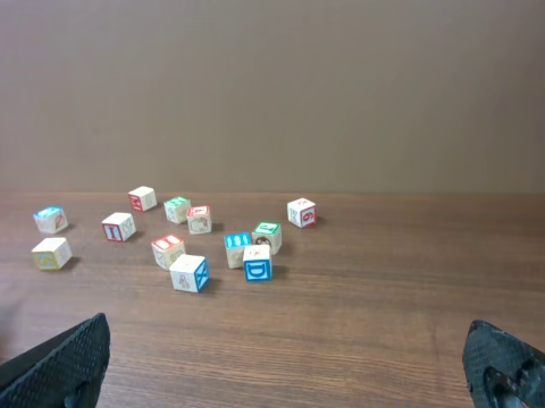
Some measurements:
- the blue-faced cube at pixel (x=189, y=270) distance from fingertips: 321 mm
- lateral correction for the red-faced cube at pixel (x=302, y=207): right by 18 mm
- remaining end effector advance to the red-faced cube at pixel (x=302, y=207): 391 mm
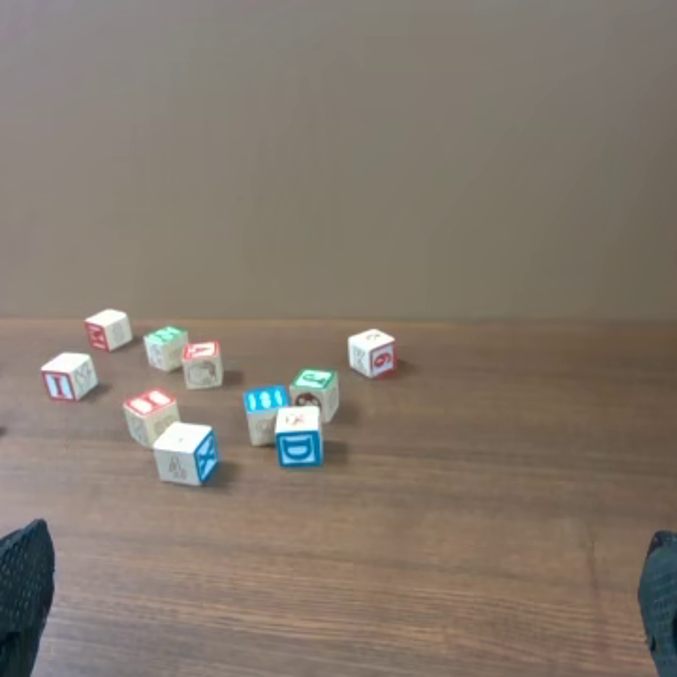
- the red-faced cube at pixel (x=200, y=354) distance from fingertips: 442 mm
